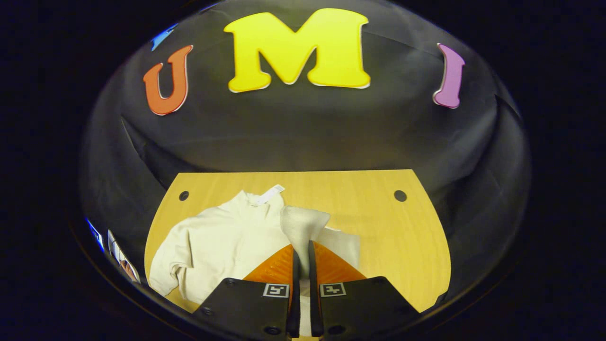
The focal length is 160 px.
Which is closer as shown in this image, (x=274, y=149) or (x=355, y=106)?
(x=355, y=106)

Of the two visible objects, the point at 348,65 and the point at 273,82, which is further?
the point at 273,82

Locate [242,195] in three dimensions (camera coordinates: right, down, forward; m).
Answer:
(-0.208, 0.082, 0.475)

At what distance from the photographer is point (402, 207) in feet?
1.42

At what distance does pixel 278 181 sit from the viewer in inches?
21.28

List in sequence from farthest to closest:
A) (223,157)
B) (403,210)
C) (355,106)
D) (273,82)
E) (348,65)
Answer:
1. (223,157)
2. (403,210)
3. (355,106)
4. (273,82)
5. (348,65)

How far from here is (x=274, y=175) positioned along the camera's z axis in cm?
56.0

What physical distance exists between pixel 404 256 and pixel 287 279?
1.370ft

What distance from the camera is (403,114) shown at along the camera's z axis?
36.8 centimetres

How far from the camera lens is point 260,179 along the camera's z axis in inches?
21.54

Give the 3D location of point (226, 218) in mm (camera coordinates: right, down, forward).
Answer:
(-239, 154, 404)

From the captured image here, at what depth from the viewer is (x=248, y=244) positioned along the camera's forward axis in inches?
13.72

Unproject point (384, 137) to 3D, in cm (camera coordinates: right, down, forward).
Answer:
(27.1, -14.2, 44.8)

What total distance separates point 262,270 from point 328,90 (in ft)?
1.38

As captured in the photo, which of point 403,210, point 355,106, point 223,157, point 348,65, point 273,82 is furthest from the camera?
point 223,157

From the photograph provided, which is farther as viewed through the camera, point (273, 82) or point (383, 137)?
point (383, 137)

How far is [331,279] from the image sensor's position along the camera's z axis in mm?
75

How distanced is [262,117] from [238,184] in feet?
0.95

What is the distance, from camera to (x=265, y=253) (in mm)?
332

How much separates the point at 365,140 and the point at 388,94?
0.645 ft

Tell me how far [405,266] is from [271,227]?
0.41 meters

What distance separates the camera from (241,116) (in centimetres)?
39.8

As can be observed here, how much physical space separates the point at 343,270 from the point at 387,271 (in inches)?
13.73
